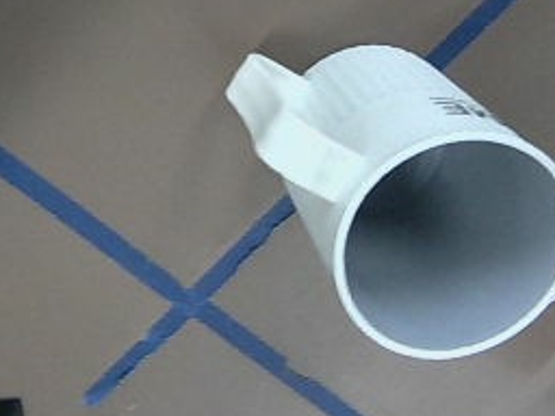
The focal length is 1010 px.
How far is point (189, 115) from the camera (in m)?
0.393
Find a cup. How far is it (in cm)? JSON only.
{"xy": [443, 224], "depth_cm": 38.8}
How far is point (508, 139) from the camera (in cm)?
31.1
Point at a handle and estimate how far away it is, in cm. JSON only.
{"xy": [269, 94], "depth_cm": 33.5}
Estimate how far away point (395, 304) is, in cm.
35.5
